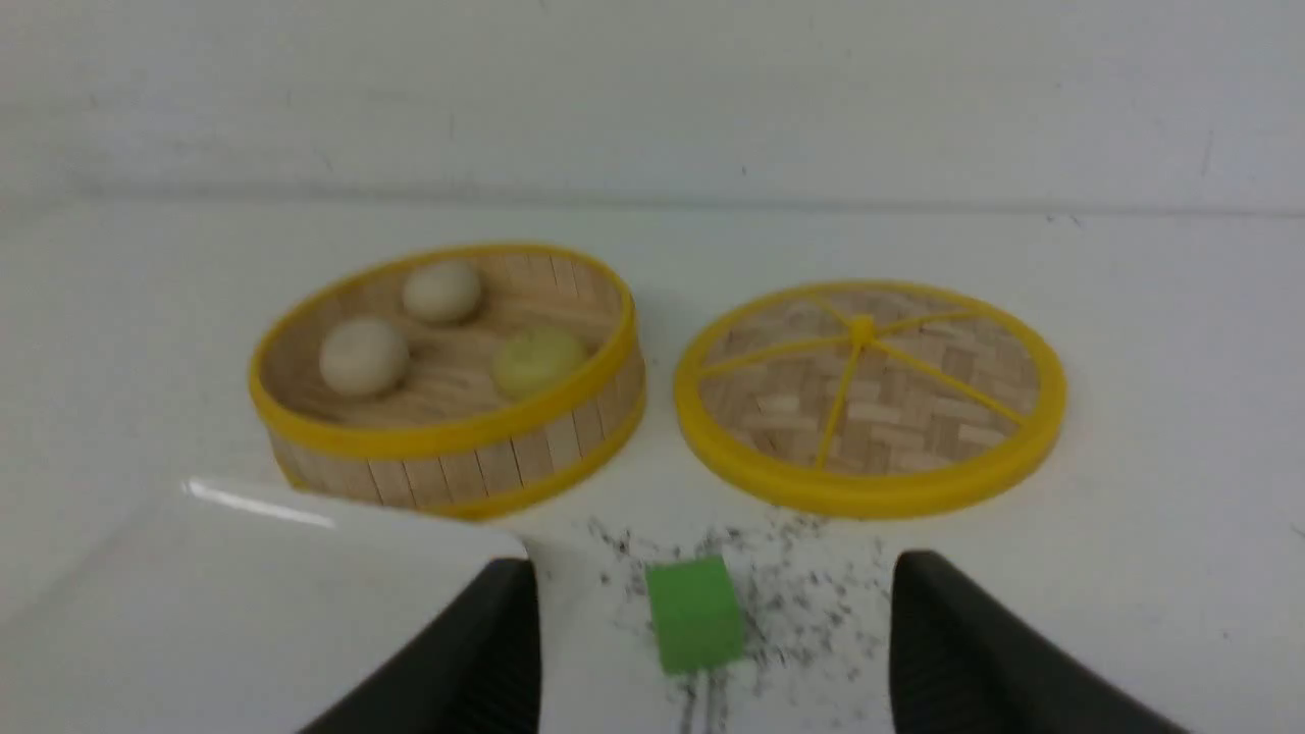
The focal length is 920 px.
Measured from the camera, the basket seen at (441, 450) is 46 cm away.
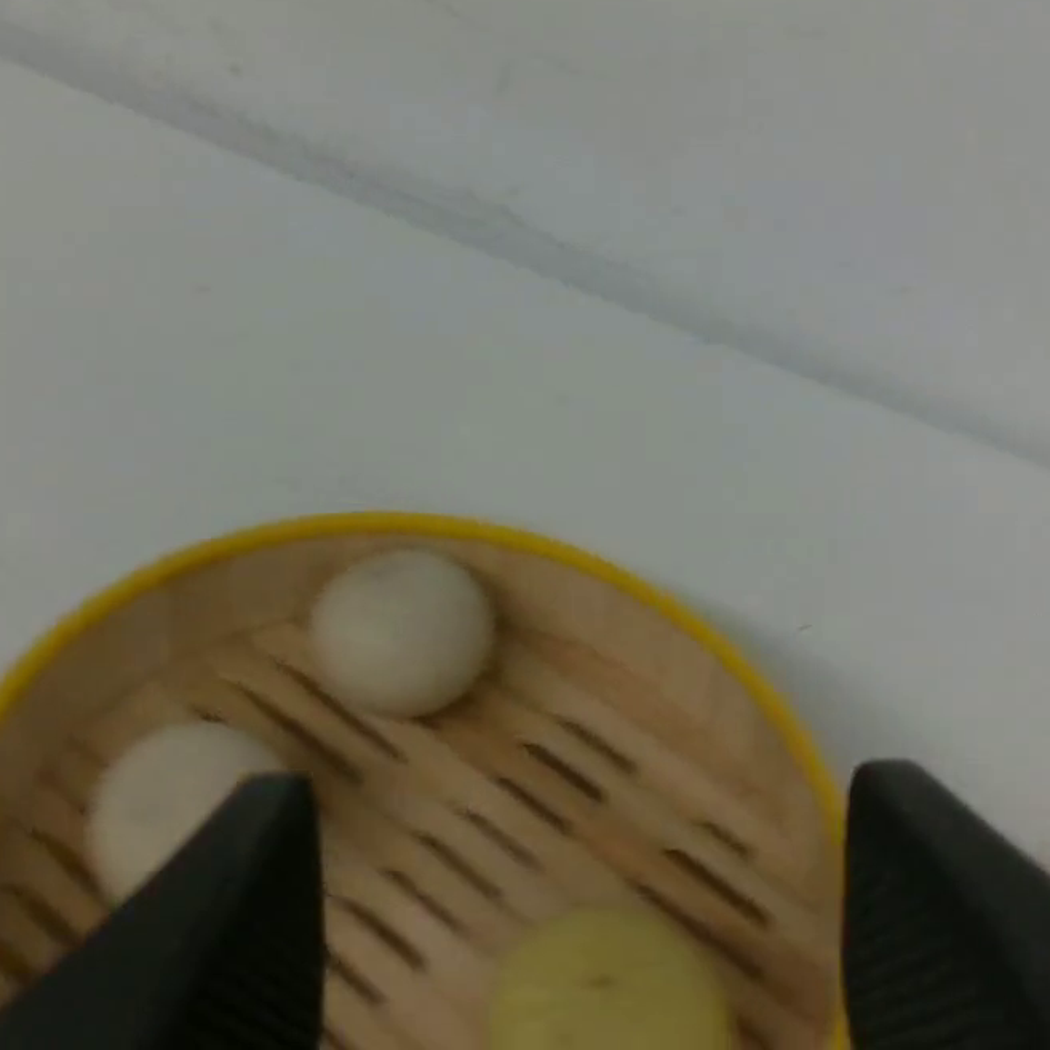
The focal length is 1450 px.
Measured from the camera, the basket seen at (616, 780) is 41 cm away.
